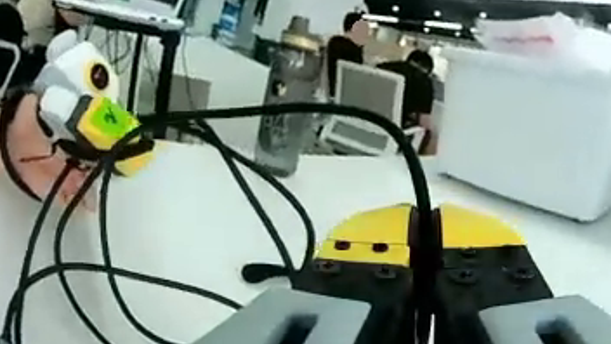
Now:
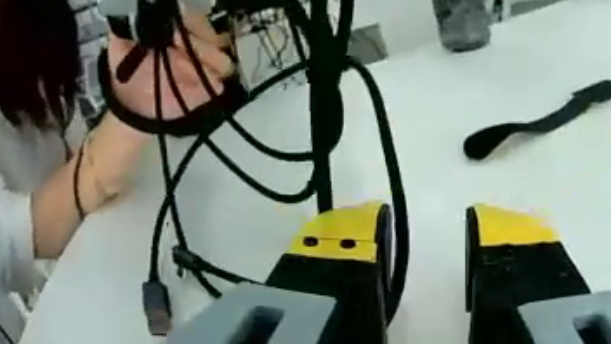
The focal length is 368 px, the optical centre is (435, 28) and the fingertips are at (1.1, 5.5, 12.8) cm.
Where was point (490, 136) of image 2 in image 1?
[262, 270]
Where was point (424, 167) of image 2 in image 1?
[209, 274]
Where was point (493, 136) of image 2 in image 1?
[265, 271]
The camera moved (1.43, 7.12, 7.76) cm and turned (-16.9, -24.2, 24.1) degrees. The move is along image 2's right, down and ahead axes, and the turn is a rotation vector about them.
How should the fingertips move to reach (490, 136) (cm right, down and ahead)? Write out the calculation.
Match in image 1: (262, 270)
Lens distortion: too large to triangulate
Depth by eye ≈ 22.6 cm
Right of the camera ≈ 3.5 cm
Down from the camera ≈ 6.9 cm
From the fingertips = (right, down, depth) - fingertips = (3.5, 6.9, 22.6) - (1.1, 5.5, 12.8) = (2.4, 1.4, 9.8) cm
Between the fingers? no
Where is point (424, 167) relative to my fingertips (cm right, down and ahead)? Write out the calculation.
Match in image 1: (209, 274)
Lens distortion: too large to triangulate
Depth by eye ≈ 22.0 cm
Right of the camera ≈ -0.7 cm
Down from the camera ≈ 8.7 cm
From the fingertips = (right, down, depth) - fingertips = (-0.7, 8.7, 22.0) - (1.1, 5.5, 12.8) = (-1.8, 3.2, 9.2) cm
Between the fingers? no
